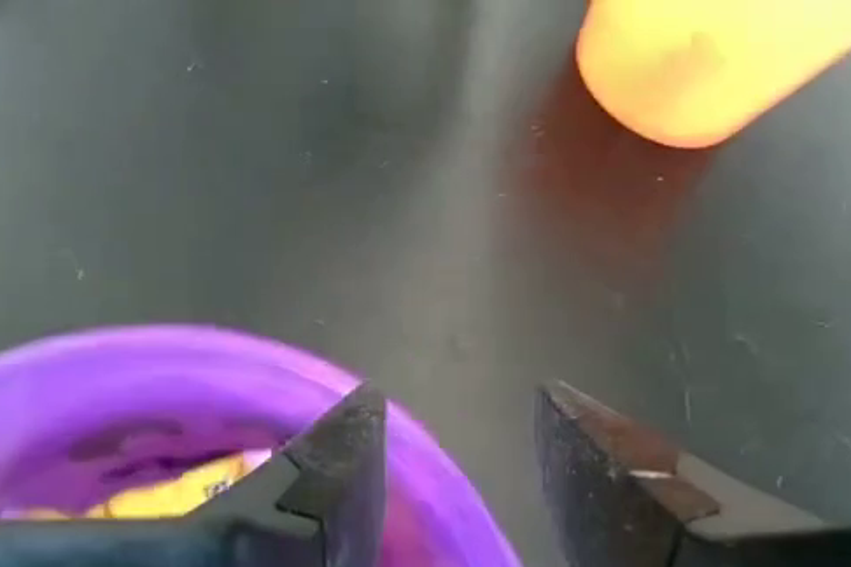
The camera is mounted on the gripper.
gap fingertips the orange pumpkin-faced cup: 9.5 inches.
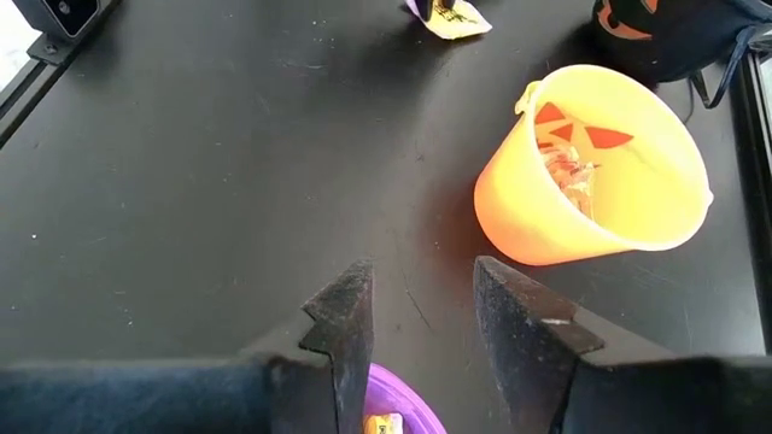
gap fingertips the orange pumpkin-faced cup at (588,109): 11.3 inches.
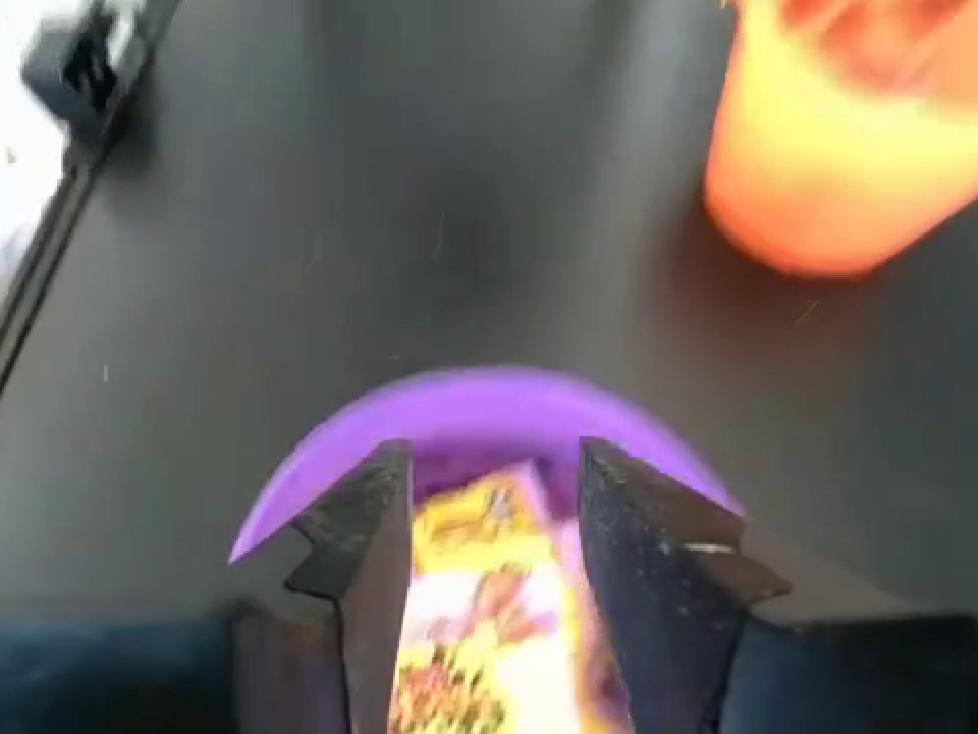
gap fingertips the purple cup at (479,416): 3.7 inches.
